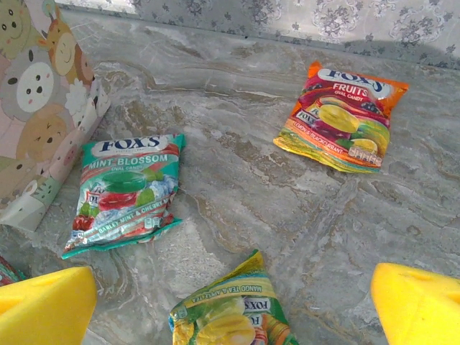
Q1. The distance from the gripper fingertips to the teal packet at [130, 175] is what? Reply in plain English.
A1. Around 26.6 cm to the teal packet at [130, 175].

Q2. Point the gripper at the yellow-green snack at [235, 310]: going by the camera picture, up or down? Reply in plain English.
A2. Down, as the camera sees it.

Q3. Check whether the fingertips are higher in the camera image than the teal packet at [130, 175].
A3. No.

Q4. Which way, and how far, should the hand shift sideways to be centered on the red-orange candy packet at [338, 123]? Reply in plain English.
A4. My estimate is 13.2 cm right.

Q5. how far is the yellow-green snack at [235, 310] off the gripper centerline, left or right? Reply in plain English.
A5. That's 0.3 cm right.

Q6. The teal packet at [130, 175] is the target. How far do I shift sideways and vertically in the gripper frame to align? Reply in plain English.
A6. It's 11.8 cm left and 7.1 cm down.

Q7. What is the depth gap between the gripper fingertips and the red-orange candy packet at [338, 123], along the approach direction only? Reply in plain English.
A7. 26.8 cm ahead.

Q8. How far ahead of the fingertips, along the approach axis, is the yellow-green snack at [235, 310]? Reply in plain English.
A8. Something like 10.9 cm.

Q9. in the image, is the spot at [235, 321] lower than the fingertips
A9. Yes.

